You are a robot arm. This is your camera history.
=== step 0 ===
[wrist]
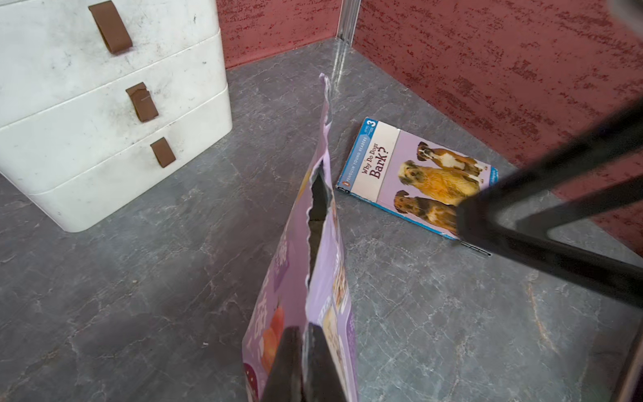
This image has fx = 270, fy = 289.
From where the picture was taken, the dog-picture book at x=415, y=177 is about 44.6 centimeters away.
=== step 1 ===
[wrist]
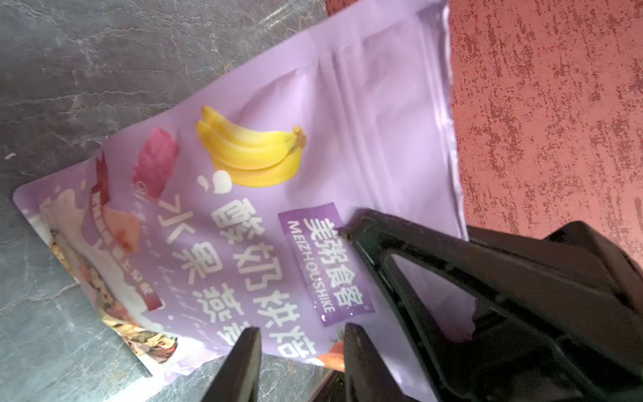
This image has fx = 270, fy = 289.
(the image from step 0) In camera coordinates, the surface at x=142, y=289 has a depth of 30.4 centimeters.
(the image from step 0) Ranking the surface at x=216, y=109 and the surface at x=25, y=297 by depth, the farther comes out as the surface at x=216, y=109.
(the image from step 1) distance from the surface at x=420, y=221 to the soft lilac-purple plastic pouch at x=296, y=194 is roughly 4.7 centimeters
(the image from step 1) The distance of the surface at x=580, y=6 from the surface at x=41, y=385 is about 80.2 centimeters.
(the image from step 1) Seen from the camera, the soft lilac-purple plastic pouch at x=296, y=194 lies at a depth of 10.7 centimeters.
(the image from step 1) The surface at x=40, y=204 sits 15.6 centimeters from the camera.
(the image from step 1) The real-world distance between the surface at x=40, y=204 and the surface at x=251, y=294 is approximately 14.8 centimeters.
